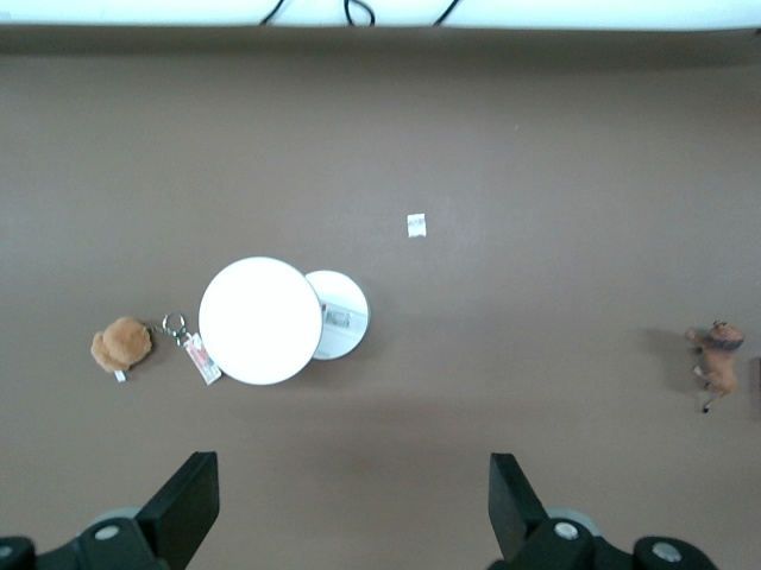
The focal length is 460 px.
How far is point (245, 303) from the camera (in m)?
0.42
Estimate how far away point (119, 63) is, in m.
0.66
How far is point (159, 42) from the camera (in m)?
0.66
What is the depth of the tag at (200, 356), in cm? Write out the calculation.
True size ≈ 7.1 cm
Edge pixels: (189, 337), (215, 380)
Size in pixels = sqrt((215 - 189)^2 + (380 - 337)^2) = 50 px
Depth = focal length * true size / size in pixels = 460 * 7.1 / 50 = 65.3 cm
